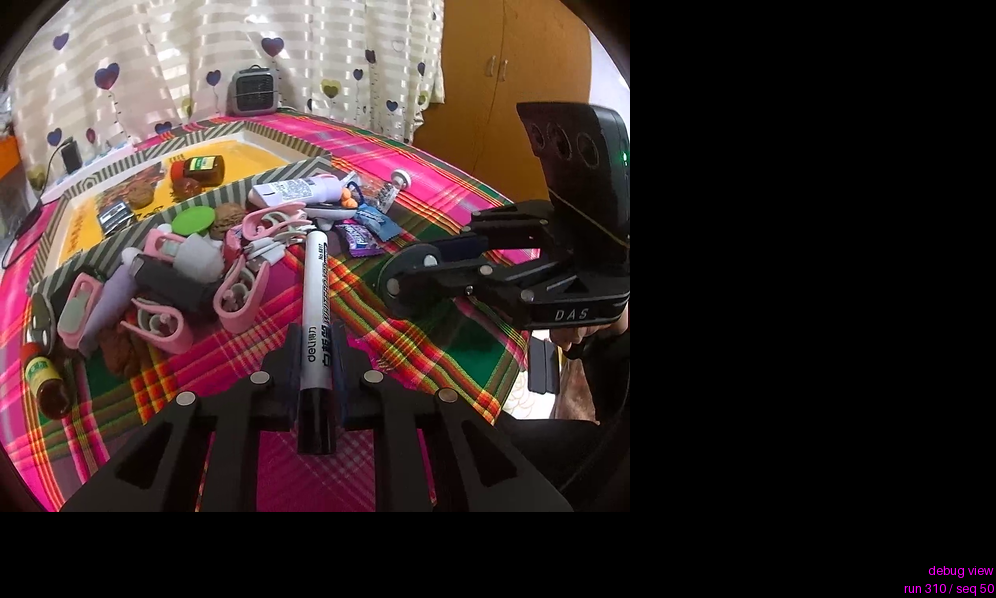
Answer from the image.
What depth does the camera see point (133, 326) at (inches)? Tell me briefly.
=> Looks like 4.1 inches.
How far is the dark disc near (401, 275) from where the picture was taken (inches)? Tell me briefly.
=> About 5.1 inches from the camera.
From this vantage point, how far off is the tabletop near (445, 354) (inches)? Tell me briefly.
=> About 4.8 inches from the camera.
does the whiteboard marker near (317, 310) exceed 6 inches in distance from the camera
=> No
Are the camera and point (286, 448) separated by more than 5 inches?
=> No
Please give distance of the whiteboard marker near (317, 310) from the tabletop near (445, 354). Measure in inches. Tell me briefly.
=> Estimated: 3.2 inches.
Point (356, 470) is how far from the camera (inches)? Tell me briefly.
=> Looks like 3.2 inches.
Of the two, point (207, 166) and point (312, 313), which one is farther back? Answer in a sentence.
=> Point (207, 166) is more distant.
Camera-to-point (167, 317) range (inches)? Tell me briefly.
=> Around 4.5 inches.
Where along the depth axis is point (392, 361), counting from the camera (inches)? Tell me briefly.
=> 4.7 inches.
